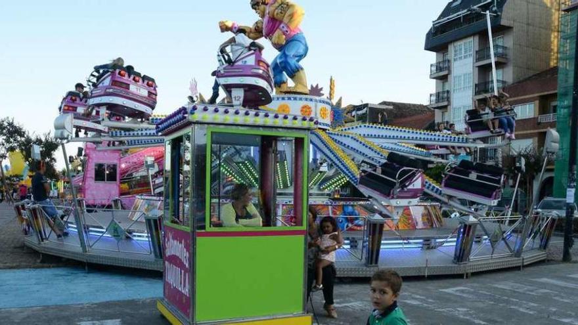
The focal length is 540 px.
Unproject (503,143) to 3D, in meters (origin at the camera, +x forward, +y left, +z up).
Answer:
(13.65, -5.42, 0.48)

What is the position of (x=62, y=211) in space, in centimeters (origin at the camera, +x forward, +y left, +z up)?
(1270, 533, -116)

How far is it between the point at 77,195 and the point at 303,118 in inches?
738

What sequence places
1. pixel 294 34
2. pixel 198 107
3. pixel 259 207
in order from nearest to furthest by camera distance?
pixel 198 107
pixel 259 207
pixel 294 34

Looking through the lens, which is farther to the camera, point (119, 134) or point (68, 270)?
point (119, 134)

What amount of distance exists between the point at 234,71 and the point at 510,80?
39.5 meters

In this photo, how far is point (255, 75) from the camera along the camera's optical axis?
27.0 feet

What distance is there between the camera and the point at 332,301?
705cm

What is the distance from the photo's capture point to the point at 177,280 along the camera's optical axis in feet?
20.2

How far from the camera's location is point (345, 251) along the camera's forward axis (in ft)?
34.7

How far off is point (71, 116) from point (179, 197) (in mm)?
2991

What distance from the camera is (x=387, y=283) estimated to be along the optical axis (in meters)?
3.41

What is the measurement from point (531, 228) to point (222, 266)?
8.96 m

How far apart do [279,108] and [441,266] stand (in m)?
6.47

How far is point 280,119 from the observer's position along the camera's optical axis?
601cm

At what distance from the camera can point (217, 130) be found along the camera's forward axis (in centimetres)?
571

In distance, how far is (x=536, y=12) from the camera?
44656 millimetres

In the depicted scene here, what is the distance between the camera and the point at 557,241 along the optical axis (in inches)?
645

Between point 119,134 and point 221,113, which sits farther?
point 119,134

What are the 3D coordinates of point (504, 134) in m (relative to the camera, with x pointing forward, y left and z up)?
(13.29, -5.31, 0.70)

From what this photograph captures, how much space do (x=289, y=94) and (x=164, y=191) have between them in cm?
805

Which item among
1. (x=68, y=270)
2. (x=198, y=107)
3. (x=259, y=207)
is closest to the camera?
(x=198, y=107)

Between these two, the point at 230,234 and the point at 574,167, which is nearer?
the point at 230,234
